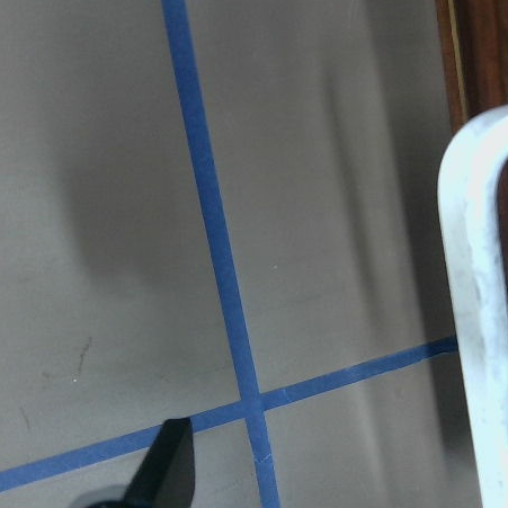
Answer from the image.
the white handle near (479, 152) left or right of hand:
Right.
